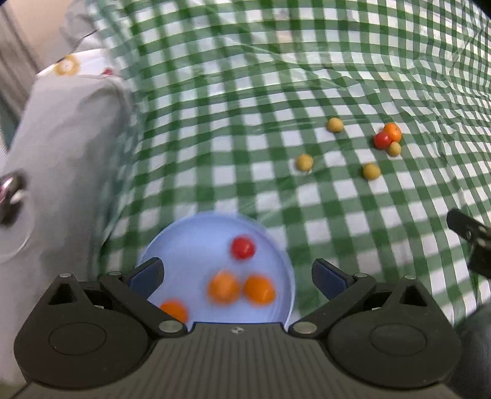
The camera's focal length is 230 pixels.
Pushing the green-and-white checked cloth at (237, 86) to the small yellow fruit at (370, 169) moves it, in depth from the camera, closer
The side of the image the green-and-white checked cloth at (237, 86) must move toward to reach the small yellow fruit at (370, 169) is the right.
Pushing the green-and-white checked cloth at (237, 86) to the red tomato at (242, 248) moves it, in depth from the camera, closer
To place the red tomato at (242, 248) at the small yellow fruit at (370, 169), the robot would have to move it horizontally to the right in the image.
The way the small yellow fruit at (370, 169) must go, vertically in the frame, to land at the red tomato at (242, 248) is down.
